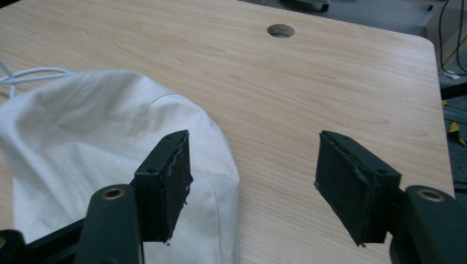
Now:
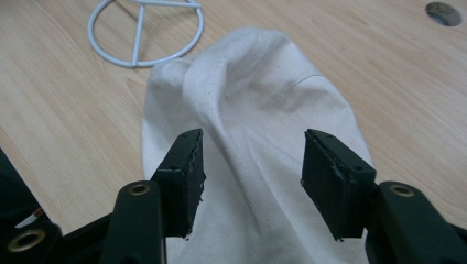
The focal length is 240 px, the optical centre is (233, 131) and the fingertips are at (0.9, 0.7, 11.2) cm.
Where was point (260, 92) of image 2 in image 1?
[121, 121]
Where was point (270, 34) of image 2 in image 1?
[106, 71]
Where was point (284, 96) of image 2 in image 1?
[144, 118]
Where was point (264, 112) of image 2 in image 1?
[133, 137]
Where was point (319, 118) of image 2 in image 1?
[181, 126]
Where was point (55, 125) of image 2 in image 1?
out of view
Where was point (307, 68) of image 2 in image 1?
[159, 91]
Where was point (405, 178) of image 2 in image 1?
[273, 153]
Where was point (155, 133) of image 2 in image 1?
[25, 187]
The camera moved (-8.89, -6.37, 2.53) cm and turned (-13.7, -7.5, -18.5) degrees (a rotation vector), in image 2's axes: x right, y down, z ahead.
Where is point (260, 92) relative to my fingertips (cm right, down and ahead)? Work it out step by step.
In image 1: (121, 121)
Lens distortion: small
Without the rotation = (121, 121) rotated by (13.7, 7.5, 18.5) degrees = (170, 34)
Shift in x = 170 - 260 = -90 px
Pixels from centre = 170 - 233 = -63 px
Depth = (focal length · move right - pixels from centre · move ahead) / shift = (240 · (-8.89) - (-63) · 2.53) / (-90) = (-2133.6 - (-159.39)) / (-90) = -1974.21 / (-90) = 21.9 cm
Right of the camera = (x - centre x) · depth / focal length = (260 - 233) · 21.9 / 240 = 2.5 cm
Down from the camera = (y - centre y) · depth / focal length = (92 - 131) · 21.9 / 240 = -3.6 cm
From the fingertips = (right, down, depth) - fingertips = (2.5, -3.6, 21.9) - (0.9, 0.7, 11.2) = (1.6, -4.3, 10.7) cm
Would closing now pinch that exact spot? no
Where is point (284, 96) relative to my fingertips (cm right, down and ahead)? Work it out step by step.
In image 1: (144, 118)
Lens distortion: small
Without the rotation = (144, 118) rotated by (13.7, 7.5, 18.5) degrees = (192, 37)
Shift in x = 192 - 284 = -92 px
Pixels from centre = 192 - 233 = -41 px
Depth = (focal length · move right - pixels from centre · move ahead) / shift = (240 · (-8.89) - (-41) · 2.53) / (-92) = (-2133.6 - (-103.73)) / (-92) = -2029.87 / (-92) = 22.1 cm
Right of the camera = (x - centre x) · depth / focal length = (284 - 233) · 22.1 / 240 = 4.7 cm
Down from the camera = (y - centre y) · depth / focal length = (96 - 131) · 22.1 / 240 = -3.2 cm
From the fingertips = (right, down, depth) - fingertips = (4.7, -3.2, 22.1) - (0.9, 0.7, 11.2) = (3.8, -3.9, 10.9) cm
Would closing now pinch that exact spot? no
